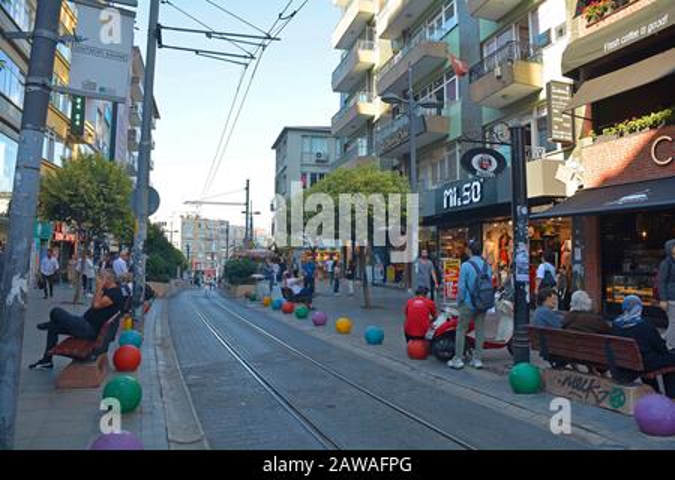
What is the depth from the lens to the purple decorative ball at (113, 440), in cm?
434.4
